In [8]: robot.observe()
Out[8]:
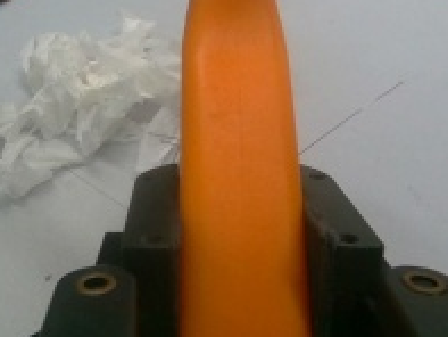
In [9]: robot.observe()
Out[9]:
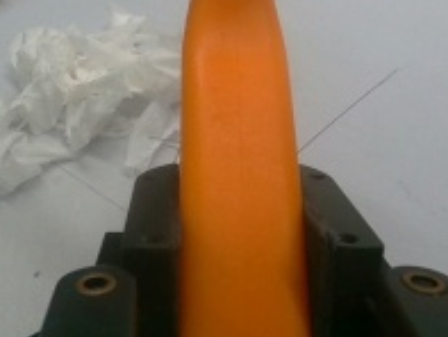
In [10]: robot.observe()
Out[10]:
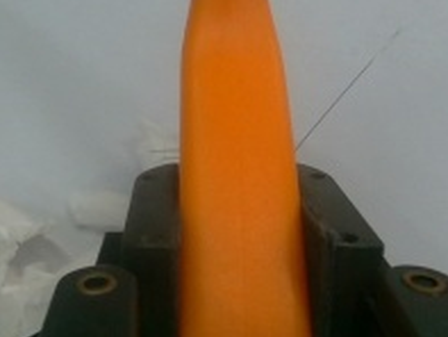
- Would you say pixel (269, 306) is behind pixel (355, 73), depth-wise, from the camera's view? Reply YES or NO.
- NO
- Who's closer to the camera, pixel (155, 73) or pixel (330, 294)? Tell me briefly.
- In the depth comparison of pixel (155, 73) and pixel (330, 294), the closer one is pixel (330, 294).
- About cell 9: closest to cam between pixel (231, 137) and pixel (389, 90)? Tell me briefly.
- Between pixel (231, 137) and pixel (389, 90), the one that comes first in depth is pixel (231, 137).
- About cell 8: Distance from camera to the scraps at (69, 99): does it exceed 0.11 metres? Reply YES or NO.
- YES
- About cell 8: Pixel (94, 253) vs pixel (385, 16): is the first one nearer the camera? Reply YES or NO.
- YES
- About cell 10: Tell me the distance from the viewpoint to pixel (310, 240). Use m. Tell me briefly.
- Relative to the camera, pixel (310, 240) sits at a depth of 0.08 metres.
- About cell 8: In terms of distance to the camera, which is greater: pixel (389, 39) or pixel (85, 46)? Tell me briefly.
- Of pixel (389, 39) and pixel (85, 46), the camera is farther from pixel (389, 39).
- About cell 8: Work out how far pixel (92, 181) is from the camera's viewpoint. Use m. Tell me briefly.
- Pixel (92, 181) sits 0.25 metres from the camera.
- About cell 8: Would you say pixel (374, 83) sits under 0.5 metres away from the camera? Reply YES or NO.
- YES
